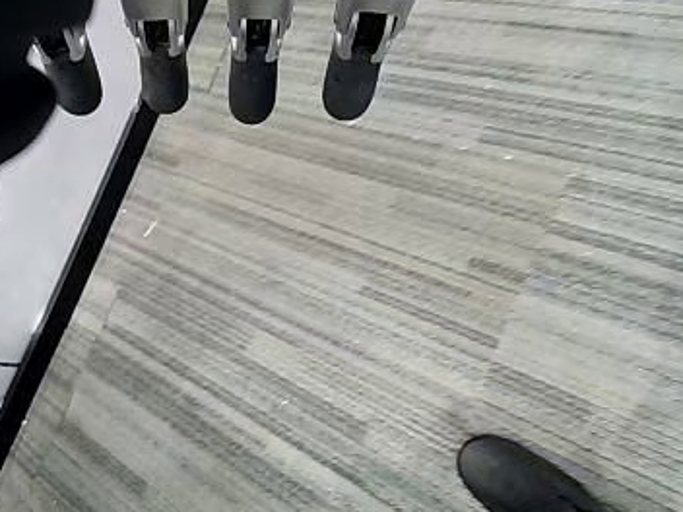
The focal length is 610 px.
Depth estimate for pixel (676,384), please. Measure in cm. Round it.
58
Which is nearer to the camera, would you say: pixel (658,499) or pixel (208,332)?
pixel (658,499)
What's the z-distance of pixel (315,247) from the camera? Measure in cm. Round it.
71
the depth at pixel (581,191)? Measure in cm. Round it.
64
Is pixel (606,222) more than 100 centimetres from where the picture was taken? True or false?
False
Range to pixel (340,501)? Measure in cm. Round it.
63
Find the distance between pixel (315,247) and pixel (606,222). Measure in cm. Round it.
28
